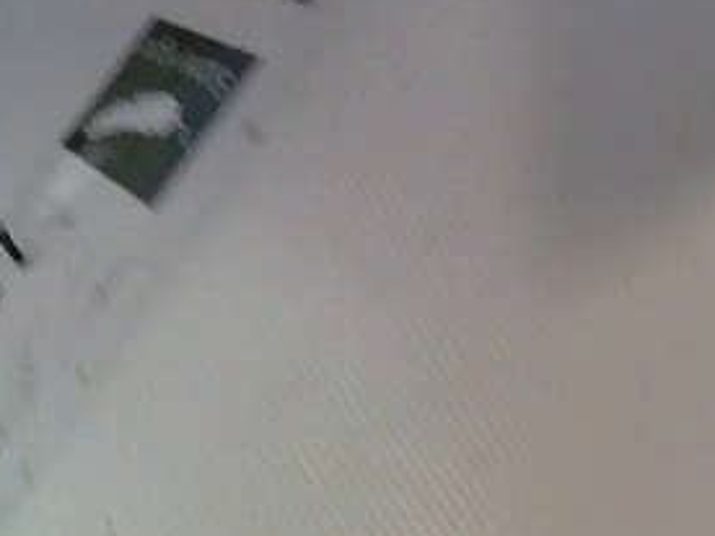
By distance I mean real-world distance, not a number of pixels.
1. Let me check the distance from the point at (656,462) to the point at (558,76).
The distance of the point at (656,462) from the point at (558,76) is about 4.7 cm.
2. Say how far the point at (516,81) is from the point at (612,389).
A string stretched from the point at (516,81) to the point at (612,389) would measure 3.9 cm.
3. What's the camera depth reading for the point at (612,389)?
The photo places the point at (612,389) at a depth of 11.0 cm.
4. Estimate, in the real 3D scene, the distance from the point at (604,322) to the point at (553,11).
The estimated distance from the point at (553,11) to the point at (604,322) is 4.0 cm.
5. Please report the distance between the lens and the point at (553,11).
The estimated depth of the point at (553,11) from the camera is 12.5 cm.
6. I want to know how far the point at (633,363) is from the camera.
The scene depth at the point at (633,363) is 11.0 cm.
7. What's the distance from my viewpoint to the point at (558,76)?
Looking through the camera, the point at (558,76) is about 12.2 cm away.
